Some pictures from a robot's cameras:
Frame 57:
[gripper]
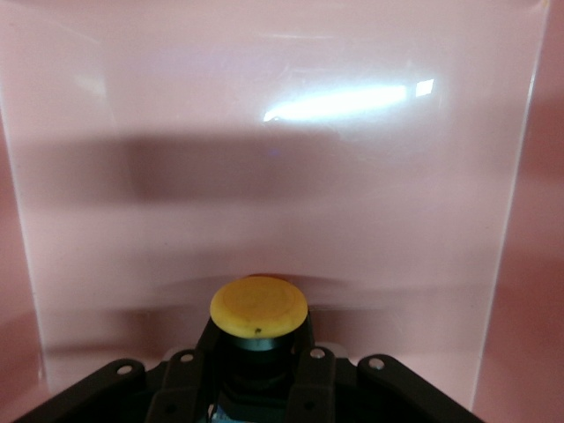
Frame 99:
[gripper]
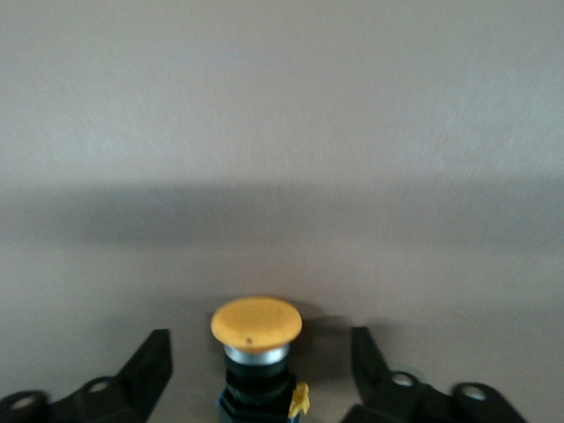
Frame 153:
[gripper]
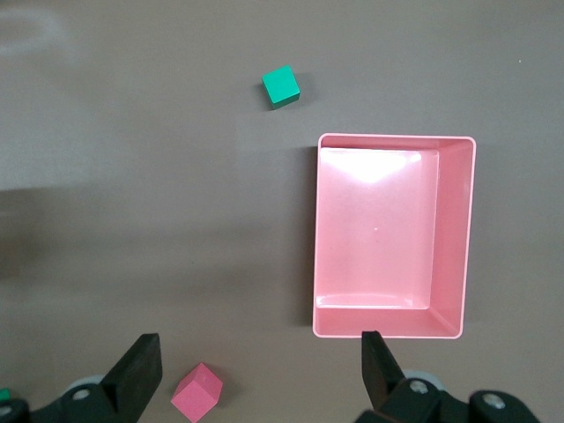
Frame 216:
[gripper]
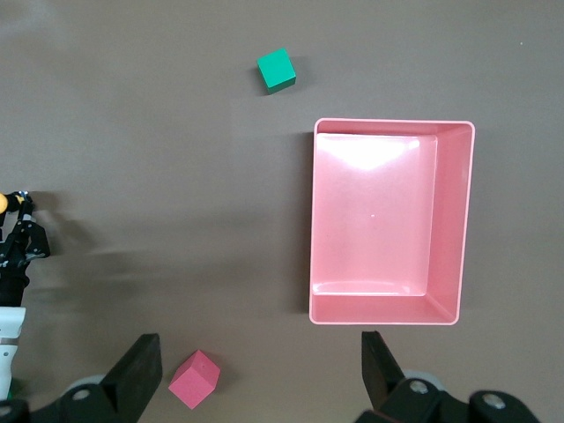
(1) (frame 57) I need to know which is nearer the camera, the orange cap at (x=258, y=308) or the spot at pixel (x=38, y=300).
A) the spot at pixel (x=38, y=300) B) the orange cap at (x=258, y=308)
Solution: B) the orange cap at (x=258, y=308)
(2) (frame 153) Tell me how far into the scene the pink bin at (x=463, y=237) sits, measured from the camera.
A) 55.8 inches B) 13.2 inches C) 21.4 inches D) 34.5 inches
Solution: C) 21.4 inches
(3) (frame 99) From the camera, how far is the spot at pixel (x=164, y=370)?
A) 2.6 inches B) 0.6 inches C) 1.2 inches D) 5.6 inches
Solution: D) 5.6 inches
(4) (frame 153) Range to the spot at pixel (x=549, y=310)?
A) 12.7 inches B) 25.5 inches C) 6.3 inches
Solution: B) 25.5 inches
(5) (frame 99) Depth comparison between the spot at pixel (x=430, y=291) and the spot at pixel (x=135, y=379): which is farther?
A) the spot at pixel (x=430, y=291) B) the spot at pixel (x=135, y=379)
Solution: A) the spot at pixel (x=430, y=291)
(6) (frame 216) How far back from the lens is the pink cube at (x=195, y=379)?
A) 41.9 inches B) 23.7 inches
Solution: B) 23.7 inches
